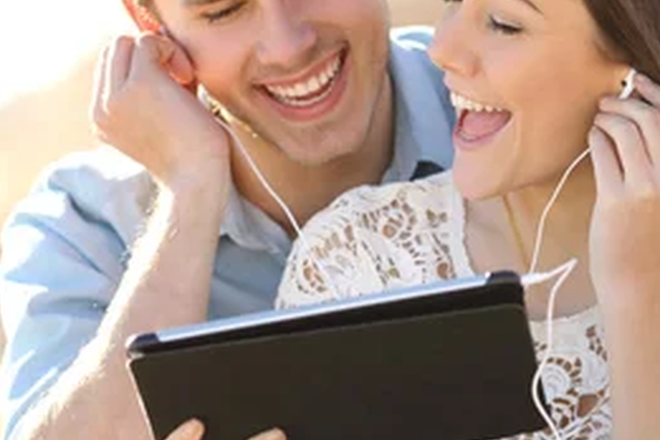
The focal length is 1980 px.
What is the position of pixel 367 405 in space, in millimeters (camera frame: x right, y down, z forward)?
(50, 249, 2675)

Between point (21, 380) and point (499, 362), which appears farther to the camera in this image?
point (21, 380)

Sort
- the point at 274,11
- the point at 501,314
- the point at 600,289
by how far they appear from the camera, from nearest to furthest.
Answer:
the point at 501,314
the point at 600,289
the point at 274,11

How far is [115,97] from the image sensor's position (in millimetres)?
3556

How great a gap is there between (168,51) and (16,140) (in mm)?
26532

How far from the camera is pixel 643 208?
2960 millimetres

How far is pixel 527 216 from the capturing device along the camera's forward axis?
333cm

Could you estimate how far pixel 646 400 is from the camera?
117 inches

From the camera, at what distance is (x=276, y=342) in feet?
8.38

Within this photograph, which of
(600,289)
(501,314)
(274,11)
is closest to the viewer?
(501,314)

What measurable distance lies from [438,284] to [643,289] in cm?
55

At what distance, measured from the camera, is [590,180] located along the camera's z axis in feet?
10.8

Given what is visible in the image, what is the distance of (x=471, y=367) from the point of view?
2.63 metres

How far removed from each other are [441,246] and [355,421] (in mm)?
737

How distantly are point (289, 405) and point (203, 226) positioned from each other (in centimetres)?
76

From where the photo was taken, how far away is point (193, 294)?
3.30 metres

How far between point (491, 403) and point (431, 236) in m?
0.74

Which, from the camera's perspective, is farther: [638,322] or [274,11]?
[274,11]

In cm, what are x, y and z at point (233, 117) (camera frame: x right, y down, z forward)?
(-18, -19, 374)

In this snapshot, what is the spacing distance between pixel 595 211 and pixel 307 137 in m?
0.78

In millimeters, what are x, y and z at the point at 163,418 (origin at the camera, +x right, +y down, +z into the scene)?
(-226, 269, 2683)

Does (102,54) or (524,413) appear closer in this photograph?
(524,413)

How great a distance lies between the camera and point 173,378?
2.62 meters
